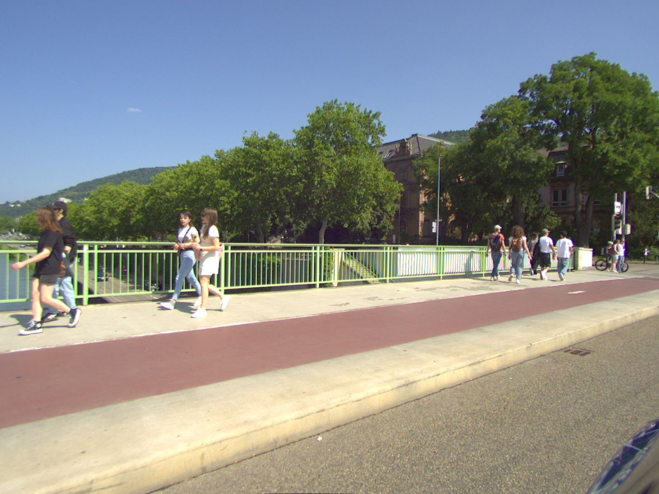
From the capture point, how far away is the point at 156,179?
6720 cm

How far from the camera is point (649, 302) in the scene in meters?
9.68

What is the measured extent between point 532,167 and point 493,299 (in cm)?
3807

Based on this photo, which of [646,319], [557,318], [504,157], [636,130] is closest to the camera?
[557,318]

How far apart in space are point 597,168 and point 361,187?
23013 millimetres

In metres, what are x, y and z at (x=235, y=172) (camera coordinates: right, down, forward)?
(-10.10, -7.74, 43.38)

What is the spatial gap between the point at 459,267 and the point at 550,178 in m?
43.4

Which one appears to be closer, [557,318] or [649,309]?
[557,318]

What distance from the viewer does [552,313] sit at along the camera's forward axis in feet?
25.4

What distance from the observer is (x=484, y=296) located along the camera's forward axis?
956 cm

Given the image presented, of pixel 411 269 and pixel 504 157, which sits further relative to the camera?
pixel 504 157

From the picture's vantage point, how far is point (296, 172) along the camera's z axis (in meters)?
40.1

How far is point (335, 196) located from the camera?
45033 mm

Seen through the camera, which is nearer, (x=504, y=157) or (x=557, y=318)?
(x=557, y=318)

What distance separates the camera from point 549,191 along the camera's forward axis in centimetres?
5916

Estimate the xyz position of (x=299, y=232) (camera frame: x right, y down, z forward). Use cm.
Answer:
(-536, -242, 7170)

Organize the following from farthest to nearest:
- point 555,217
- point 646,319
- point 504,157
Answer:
1. point 555,217
2. point 504,157
3. point 646,319

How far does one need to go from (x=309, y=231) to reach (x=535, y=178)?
3491cm

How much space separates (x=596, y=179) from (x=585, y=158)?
235 centimetres

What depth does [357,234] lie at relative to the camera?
206 ft

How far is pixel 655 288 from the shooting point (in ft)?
40.9

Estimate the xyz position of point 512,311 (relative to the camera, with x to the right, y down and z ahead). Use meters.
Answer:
(3.40, 1.15, 7.85)

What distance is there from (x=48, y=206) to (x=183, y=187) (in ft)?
167
